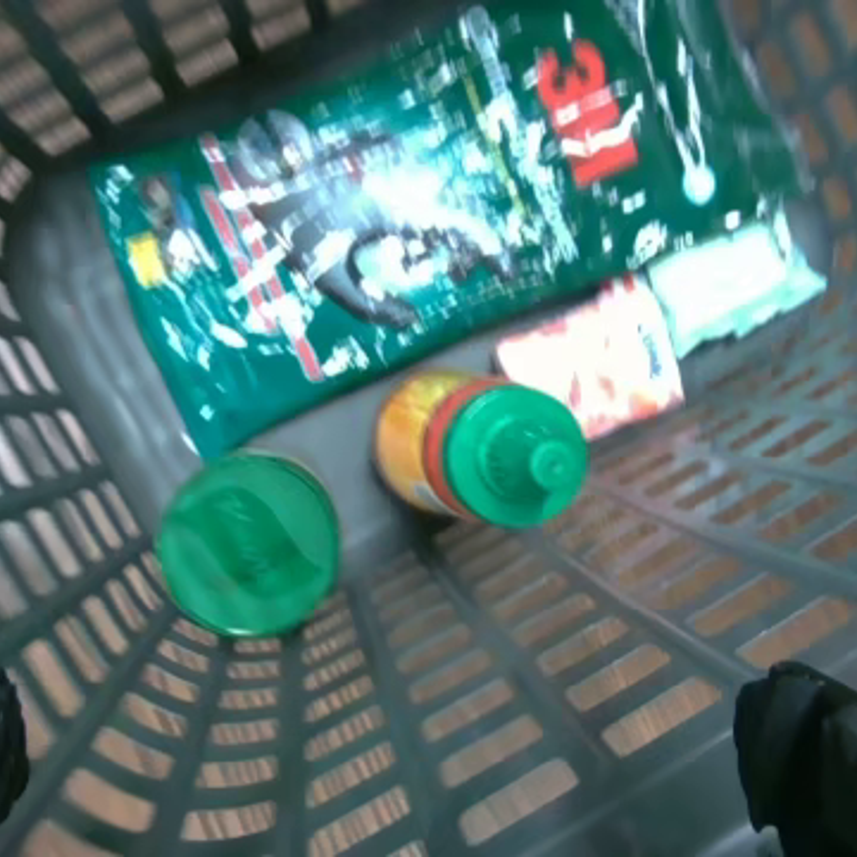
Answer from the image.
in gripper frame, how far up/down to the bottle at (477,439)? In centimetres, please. 3.5 down
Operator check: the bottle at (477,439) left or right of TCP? right
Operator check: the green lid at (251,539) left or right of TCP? left
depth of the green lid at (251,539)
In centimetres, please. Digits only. 28.0
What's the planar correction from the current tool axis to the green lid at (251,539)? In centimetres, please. 5.1 left; 8.6 down
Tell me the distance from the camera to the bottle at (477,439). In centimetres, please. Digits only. 23.9
